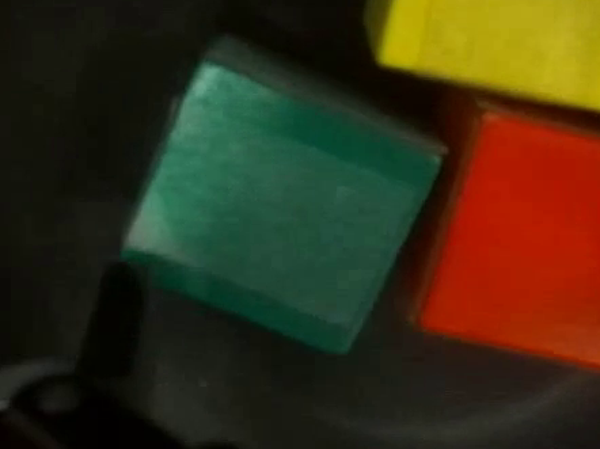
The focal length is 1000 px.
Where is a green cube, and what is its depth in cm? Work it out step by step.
Position in the image: (295, 174)
Endpoints: (163, 145), (394, 257)
Size in the image = sqrt((394 - 163)^2 + (257 - 145)^2) = 257 px
True size: about 4.0 cm
Distance = focal length * true size / size in the image = 1000 * 4.0 / 257 = 15.6 cm
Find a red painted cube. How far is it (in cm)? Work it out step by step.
Position in the image: (572, 208)
Endpoints: (534, 353), (586, 121)
Size in the image = sqrt((586 - 534)^2 + (353 - 121)^2) = 238 px
True size: about 3.8 cm
Distance = focal length * true size / size in the image = 1000 * 3.8 / 238 = 16.0 cm
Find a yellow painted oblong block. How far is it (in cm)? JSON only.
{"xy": [512, 21], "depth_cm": 14.1}
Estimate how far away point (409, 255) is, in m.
0.173
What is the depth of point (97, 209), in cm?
17.1
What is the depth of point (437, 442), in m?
0.195
